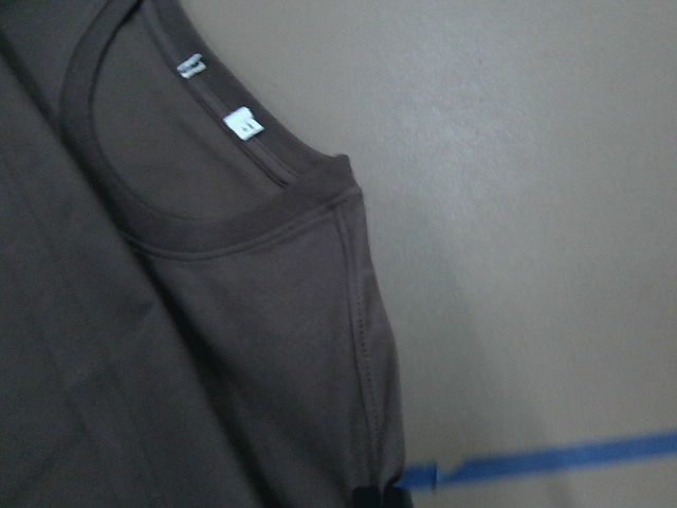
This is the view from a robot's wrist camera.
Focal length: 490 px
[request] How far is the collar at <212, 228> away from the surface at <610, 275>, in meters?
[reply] 0.197 m.
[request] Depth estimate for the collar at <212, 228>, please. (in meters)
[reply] 0.247 m.
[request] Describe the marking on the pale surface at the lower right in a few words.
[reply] a blue stripe
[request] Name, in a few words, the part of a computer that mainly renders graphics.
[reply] the graphics processing unit (GPU)
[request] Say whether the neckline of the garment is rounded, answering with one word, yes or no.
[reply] Yes
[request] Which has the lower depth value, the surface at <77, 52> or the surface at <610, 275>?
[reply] The surface at <610, 275>.
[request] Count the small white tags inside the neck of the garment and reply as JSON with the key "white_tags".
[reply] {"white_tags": 2}
